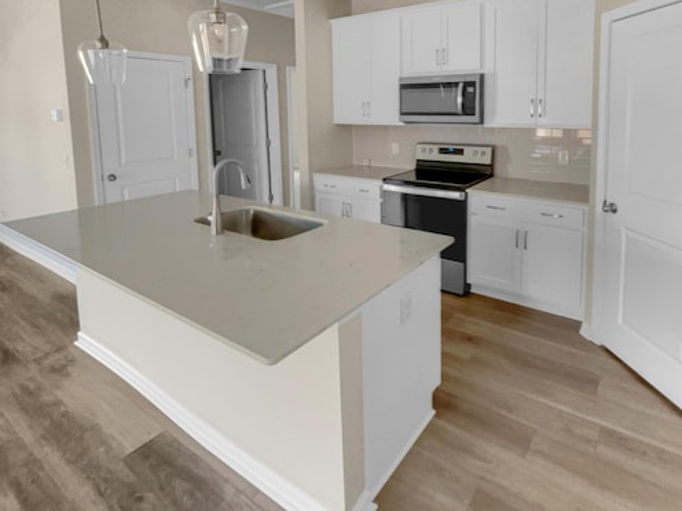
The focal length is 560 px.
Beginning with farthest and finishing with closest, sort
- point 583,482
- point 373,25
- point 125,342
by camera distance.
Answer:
1. point 373,25
2. point 125,342
3. point 583,482

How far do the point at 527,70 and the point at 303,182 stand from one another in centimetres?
222

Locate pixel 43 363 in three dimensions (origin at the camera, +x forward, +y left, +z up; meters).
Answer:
(3.43, 1.77, -0.65)

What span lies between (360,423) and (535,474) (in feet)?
2.71

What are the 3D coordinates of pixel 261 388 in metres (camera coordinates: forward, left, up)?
(2.13, 0.30, -0.51)

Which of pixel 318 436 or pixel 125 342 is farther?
pixel 125 342

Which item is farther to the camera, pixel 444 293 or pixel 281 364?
pixel 444 293

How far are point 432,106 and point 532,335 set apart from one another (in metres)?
1.97

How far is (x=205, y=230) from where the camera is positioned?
8.98ft

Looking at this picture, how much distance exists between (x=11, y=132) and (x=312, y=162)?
310 cm

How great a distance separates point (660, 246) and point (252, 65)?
14.9 feet

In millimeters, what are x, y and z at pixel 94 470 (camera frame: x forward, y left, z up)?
(2377, 1034, -906)

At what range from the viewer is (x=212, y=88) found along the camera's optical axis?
6.92m

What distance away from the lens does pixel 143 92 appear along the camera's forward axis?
506cm

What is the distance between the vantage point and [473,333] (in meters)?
3.62

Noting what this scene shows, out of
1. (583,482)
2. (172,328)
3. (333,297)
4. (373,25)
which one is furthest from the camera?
(373,25)

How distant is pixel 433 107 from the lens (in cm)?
441

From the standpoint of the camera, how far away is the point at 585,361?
3167 mm

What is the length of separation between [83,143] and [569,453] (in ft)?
14.1

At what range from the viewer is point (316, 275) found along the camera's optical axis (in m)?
2.01

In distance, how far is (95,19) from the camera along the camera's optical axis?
464 cm

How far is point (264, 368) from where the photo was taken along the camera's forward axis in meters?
2.10

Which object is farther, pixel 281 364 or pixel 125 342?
pixel 125 342
